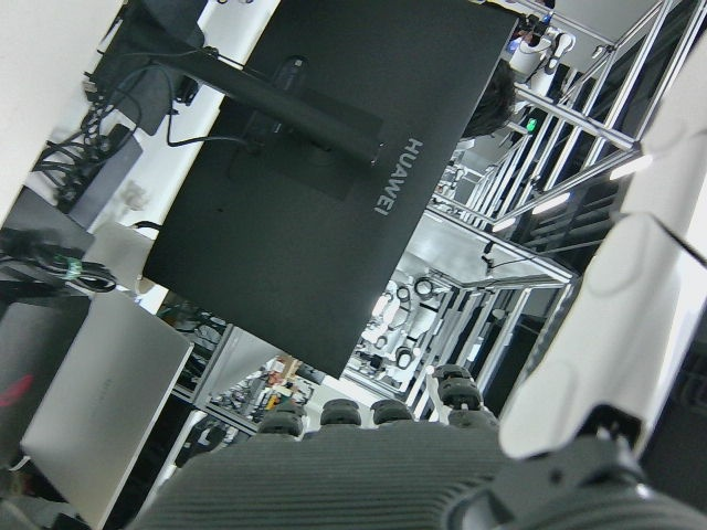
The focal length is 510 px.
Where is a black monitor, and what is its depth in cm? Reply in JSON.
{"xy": [288, 229], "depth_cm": 67.6}
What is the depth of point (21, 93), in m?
0.412
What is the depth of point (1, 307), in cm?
55.7
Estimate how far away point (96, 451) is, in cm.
76.9
